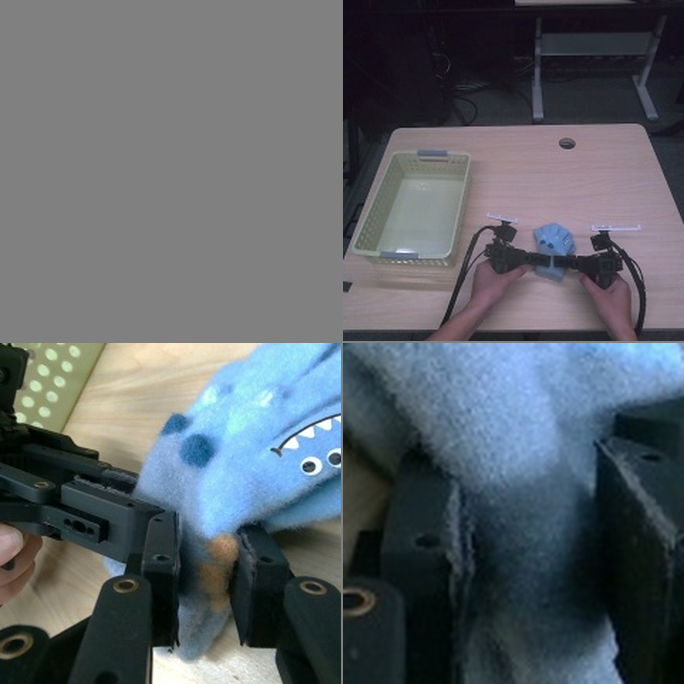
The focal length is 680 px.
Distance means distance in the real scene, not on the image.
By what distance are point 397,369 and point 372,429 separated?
21mm

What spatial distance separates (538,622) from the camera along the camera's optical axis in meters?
0.087

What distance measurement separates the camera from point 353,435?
4.13 inches

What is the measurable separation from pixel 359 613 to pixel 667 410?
0.200ft

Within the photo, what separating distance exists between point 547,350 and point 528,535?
0.028 metres

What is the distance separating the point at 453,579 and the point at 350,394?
0.102ft

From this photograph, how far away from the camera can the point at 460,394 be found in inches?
3.16

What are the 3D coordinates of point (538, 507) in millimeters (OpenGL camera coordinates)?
(3, 1, -86)

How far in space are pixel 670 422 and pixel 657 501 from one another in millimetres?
25

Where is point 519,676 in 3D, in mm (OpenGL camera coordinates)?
(1, -20, -88)

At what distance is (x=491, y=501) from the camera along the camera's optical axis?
0.273 feet

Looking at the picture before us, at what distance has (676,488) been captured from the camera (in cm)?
8.3

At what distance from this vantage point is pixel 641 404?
10.8 centimetres

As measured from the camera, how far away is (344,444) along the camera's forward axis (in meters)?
0.107

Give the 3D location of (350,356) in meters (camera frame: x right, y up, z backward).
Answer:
(-0.020, 0.019, -0.080)

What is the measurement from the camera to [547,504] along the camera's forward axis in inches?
3.40

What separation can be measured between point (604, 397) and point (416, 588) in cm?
5.1

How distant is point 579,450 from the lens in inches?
3.92
